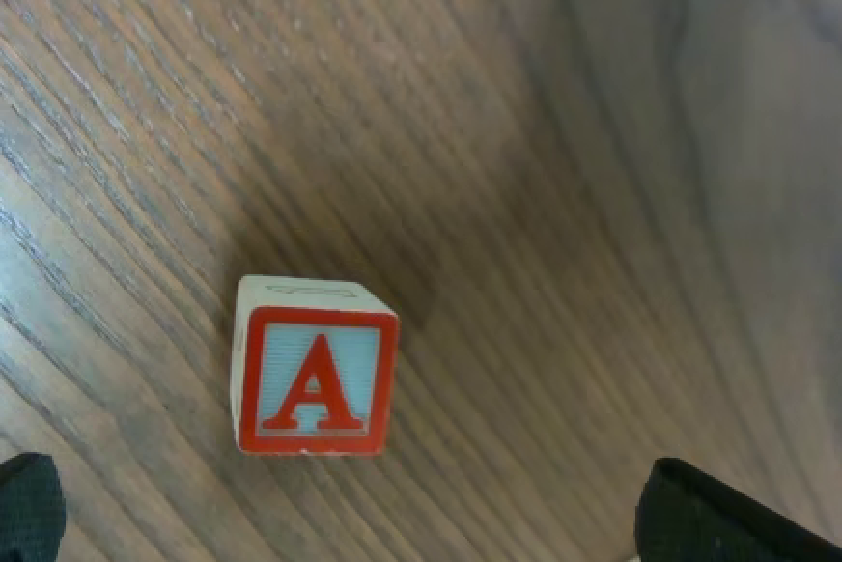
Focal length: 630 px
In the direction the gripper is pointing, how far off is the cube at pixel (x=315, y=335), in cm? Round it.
3 cm
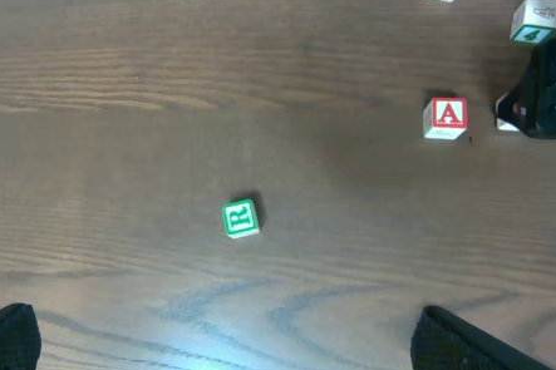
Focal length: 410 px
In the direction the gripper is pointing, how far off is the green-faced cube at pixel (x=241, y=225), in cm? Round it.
26 cm
